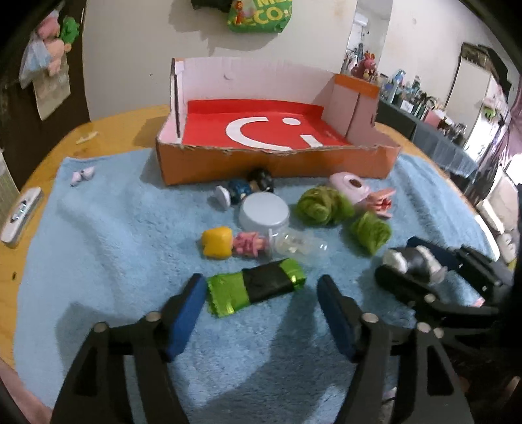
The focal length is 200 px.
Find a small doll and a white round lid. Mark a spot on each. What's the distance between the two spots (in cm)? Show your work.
Small doll: at (260, 180), depth ≈ 16.9 cm
White round lid: at (263, 212), depth ≈ 15.1 cm
Gap in the image plane ≈ 2.9 cm
Depth gap = 16.9 - 15.1 = 1.8 cm
Straight-line distance = √(gap in the image plane² + depth gap²) = √(2.9² + 1.8²) = 3.4 cm
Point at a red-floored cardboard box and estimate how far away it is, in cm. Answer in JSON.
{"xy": [240, 115], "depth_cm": 30.6}
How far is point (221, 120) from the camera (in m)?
0.282
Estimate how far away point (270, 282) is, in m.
0.114
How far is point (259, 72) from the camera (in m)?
0.267
